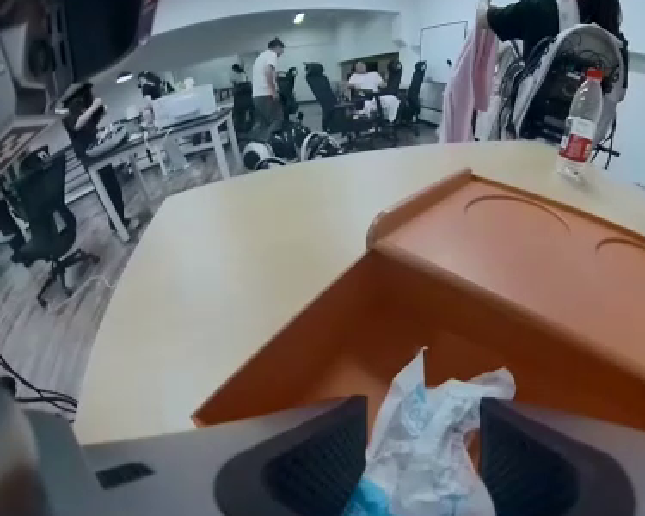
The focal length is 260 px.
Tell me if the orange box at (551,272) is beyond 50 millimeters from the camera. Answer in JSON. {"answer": true}
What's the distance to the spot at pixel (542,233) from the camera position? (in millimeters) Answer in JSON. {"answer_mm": 131}
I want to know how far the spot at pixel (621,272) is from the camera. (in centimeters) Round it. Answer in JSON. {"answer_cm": 9}
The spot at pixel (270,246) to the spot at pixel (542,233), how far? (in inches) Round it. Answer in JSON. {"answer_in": 10}
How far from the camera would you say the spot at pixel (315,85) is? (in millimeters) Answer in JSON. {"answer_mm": 2658}
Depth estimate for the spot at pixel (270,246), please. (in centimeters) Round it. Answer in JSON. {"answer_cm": 30}
